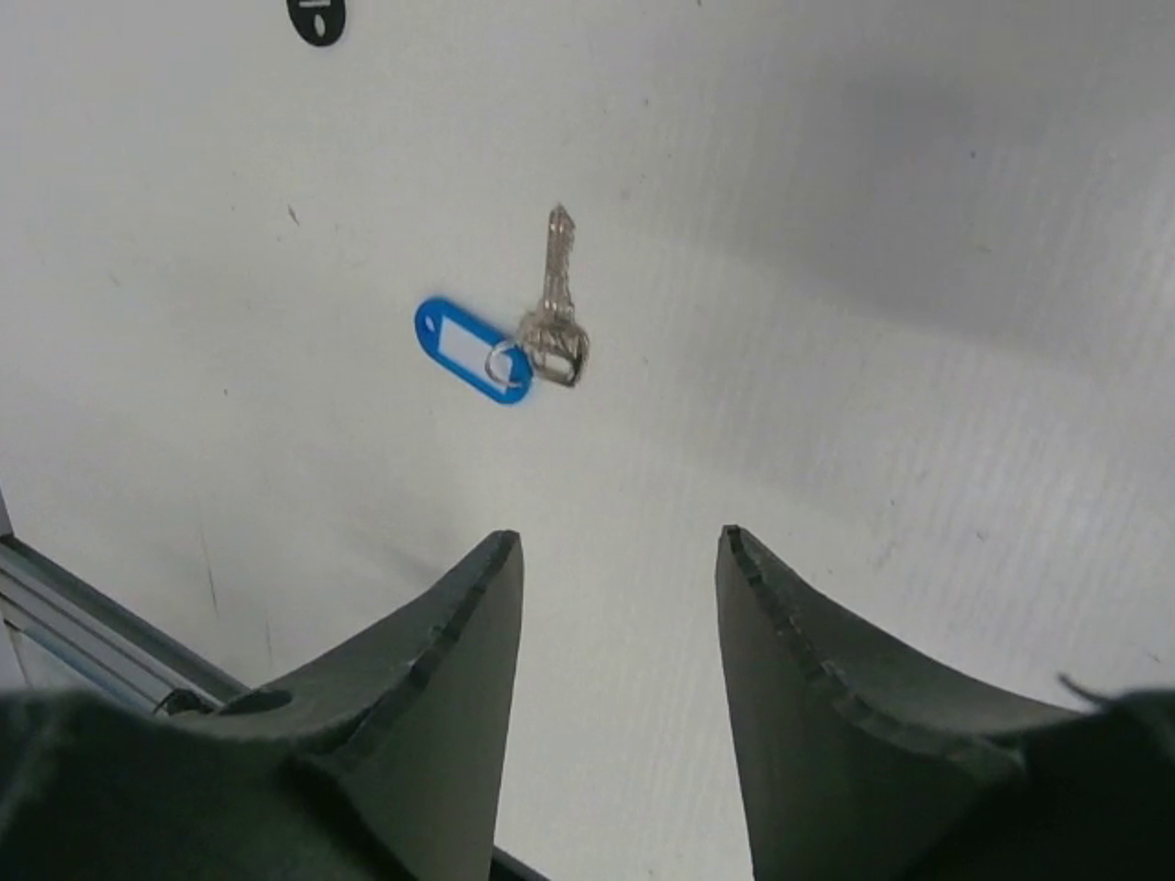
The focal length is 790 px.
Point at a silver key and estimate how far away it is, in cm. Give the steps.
Pixel: (551, 338)
Endpoints: (552, 211), (552, 380)
Apparent span = 380 - 211 = 169 px
True span ≈ 5.1 cm
Distance = focal length × true span / apparent span = 790 × 5.1 / 169 = 23.8 cm
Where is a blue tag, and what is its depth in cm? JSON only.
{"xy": [465, 340], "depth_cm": 26.1}
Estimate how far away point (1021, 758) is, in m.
0.041
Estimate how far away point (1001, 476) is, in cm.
19.5
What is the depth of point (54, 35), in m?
0.311
